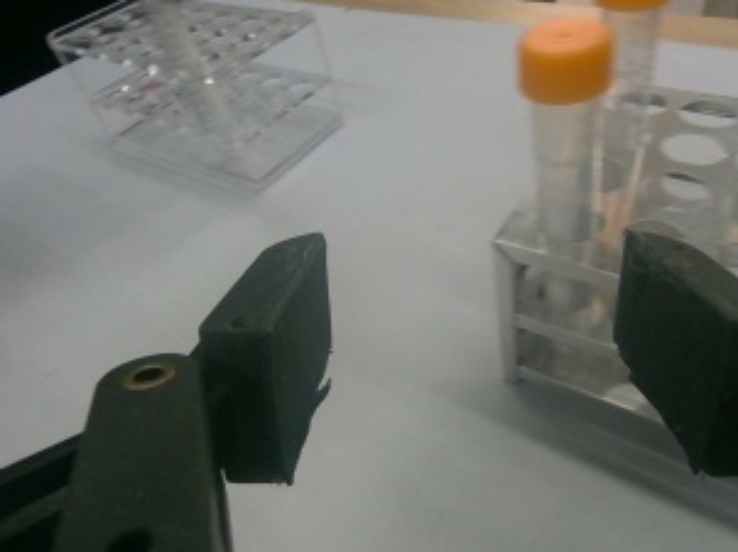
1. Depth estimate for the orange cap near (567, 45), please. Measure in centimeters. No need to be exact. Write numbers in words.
Eleven centimetres
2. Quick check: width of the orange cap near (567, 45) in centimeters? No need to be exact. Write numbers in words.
Two centimetres
